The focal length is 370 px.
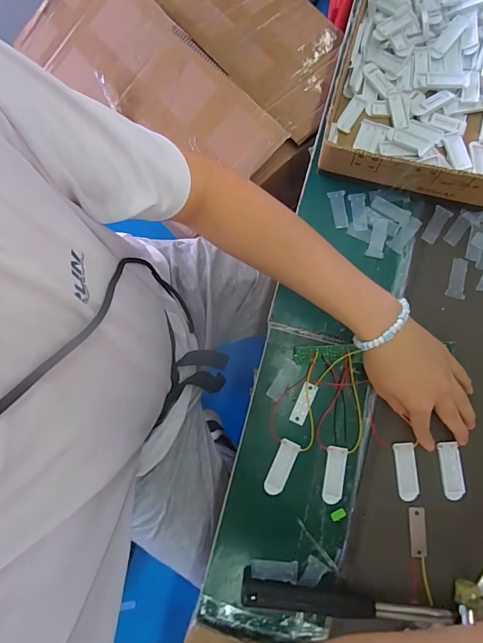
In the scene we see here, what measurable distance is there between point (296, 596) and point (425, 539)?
146 mm

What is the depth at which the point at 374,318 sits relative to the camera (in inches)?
13.84

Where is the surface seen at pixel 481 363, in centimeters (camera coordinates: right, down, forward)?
(28.1, 4.3, 43.1)

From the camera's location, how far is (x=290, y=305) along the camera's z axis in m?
0.450

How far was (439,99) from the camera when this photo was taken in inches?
16.59

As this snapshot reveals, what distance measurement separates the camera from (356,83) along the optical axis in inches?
17.48

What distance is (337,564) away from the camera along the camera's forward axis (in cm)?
42.7

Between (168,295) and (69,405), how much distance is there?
0.285m

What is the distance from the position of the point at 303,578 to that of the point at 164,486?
0.228 meters

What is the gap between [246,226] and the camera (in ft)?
1.140

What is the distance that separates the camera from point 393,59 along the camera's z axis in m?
0.424

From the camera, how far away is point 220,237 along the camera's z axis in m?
0.369

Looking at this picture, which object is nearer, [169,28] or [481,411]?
[481,411]

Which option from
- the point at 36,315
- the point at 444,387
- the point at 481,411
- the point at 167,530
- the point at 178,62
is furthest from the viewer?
the point at 178,62

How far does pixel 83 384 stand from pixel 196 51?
65.8 cm

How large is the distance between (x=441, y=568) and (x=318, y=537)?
12.9 cm

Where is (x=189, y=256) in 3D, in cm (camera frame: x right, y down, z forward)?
(-7.9, -10.9, 58.0)

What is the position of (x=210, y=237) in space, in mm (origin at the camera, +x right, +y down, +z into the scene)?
(-30, -91, 375)

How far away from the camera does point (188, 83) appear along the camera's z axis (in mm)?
641

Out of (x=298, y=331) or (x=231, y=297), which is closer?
(x=298, y=331)

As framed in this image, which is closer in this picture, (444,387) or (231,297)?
(444,387)

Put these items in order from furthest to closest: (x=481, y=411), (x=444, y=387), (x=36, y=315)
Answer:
(x=481, y=411) → (x=444, y=387) → (x=36, y=315)

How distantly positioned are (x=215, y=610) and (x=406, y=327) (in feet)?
1.156
